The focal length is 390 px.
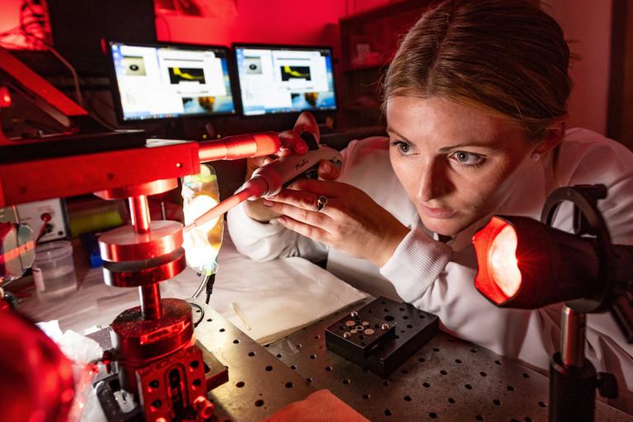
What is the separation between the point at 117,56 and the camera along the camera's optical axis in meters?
1.45

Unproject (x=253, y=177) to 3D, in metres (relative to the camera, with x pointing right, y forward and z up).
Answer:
(-0.10, 0.61, 0.06)

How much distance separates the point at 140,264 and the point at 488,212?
795 millimetres

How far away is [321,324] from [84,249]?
814 mm

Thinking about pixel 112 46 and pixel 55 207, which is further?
pixel 112 46

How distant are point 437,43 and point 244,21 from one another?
1.73 metres

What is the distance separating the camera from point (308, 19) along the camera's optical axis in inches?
97.5

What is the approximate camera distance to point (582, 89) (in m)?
1.91

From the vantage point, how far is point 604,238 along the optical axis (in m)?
0.31

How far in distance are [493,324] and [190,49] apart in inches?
62.4

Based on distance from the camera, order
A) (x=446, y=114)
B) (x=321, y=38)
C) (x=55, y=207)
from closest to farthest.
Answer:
(x=446, y=114), (x=55, y=207), (x=321, y=38)

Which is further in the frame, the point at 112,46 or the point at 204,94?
the point at 204,94

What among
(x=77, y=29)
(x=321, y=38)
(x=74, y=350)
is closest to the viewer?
(x=74, y=350)

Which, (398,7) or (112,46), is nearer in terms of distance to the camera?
(112,46)

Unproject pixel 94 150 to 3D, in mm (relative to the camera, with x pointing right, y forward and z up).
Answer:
(-197, 327, 54)

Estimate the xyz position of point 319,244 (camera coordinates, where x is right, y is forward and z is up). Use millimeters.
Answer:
(6, 1261, -101)

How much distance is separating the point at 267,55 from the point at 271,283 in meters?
1.38

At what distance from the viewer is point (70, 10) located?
4.50 feet

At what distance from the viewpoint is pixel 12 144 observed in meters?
0.29

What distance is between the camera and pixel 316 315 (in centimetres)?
74

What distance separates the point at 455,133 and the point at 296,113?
1.45 meters

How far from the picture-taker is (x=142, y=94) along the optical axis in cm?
153

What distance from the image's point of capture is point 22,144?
295 millimetres
